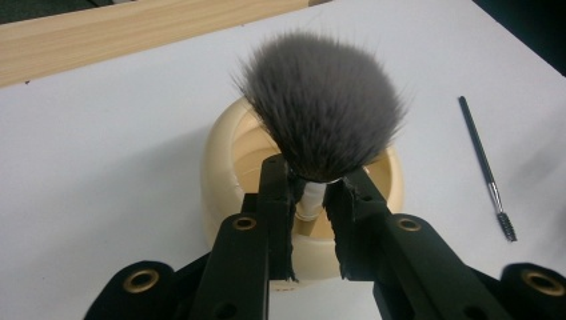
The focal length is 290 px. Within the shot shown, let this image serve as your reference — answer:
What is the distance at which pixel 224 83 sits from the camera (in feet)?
0.883

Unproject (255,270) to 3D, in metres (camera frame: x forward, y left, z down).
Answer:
(0.057, 0.005, 0.022)

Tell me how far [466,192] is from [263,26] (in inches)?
10.61

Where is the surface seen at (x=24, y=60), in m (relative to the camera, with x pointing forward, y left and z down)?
(0.257, 0.231, -0.089)

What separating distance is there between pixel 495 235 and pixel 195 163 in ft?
0.891

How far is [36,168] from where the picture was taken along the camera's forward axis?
0.198 meters

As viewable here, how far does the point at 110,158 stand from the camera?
21.3cm

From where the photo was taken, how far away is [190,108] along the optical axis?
9.76 inches

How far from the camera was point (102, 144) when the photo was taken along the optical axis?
8.50 inches

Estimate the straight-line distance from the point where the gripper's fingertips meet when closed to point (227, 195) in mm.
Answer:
33

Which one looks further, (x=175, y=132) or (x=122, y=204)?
(x=175, y=132)

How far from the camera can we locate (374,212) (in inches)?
3.10

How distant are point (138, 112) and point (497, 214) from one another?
0.335 m

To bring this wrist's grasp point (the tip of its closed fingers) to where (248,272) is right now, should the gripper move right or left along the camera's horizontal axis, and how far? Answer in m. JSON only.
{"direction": "left", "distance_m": 0.016}

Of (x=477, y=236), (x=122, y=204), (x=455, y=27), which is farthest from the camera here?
(x=455, y=27)

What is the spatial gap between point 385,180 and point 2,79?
316mm

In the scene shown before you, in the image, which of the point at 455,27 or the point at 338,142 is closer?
the point at 338,142

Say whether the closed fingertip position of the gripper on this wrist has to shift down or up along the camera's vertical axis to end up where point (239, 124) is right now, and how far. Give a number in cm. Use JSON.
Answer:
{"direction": "up", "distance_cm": 2.5}

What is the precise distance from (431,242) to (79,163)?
9.00 inches

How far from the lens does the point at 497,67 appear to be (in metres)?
0.389

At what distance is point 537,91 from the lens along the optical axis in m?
0.383

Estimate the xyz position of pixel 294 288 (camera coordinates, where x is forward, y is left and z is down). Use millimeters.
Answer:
(193, -7, 86)

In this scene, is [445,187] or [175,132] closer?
[175,132]

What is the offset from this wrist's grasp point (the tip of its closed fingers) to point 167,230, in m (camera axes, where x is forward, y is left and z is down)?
(0.085, 0.089, 0.041)

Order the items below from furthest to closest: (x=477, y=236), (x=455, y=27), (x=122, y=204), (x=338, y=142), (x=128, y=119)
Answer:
(x=455, y=27) > (x=477, y=236) > (x=128, y=119) > (x=122, y=204) > (x=338, y=142)

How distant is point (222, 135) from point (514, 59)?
47.0 cm

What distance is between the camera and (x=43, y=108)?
0.716 feet
